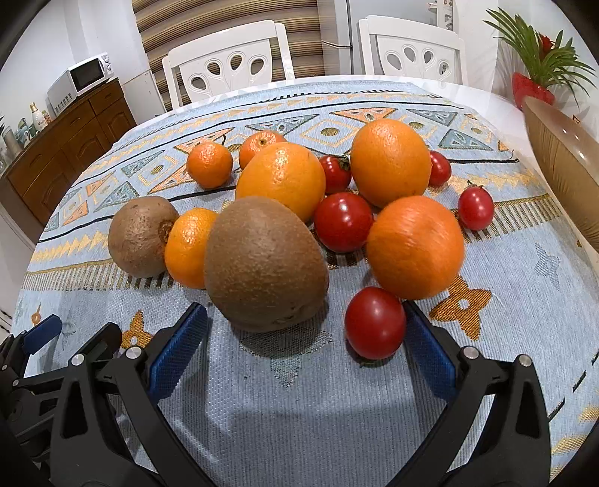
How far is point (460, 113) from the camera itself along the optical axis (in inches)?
9.24

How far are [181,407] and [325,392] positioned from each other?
75 mm

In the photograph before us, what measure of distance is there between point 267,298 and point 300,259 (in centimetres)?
1.7

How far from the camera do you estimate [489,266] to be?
11.2 cm

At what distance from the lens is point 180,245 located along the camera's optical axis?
0.107 metres

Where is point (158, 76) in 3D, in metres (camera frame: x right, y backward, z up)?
(-1.092, -1.204, 1.266)

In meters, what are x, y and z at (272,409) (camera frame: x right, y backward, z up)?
(-0.012, -0.086, -0.078)

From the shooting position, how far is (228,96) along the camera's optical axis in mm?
405

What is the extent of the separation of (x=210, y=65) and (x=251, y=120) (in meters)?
0.482

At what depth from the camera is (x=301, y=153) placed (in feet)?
0.407

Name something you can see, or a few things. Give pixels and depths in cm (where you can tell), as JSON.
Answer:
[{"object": "large fuzzy brown kiwi", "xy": [266, 264], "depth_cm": 7.3}, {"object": "round red cherry tomato", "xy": [375, 323], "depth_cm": 8.6}, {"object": "ribbed tan bowl", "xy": [562, 169]}, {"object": "small mandarin", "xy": [187, 247], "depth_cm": 10.7}]

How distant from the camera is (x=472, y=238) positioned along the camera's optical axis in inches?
5.01

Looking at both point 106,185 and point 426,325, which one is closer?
point 426,325

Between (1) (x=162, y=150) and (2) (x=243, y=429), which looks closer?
(2) (x=243, y=429)

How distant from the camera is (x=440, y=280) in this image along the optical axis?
0.081m

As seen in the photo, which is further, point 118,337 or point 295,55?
point 295,55

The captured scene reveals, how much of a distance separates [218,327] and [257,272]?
0.207 ft

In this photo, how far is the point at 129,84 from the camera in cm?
114.7
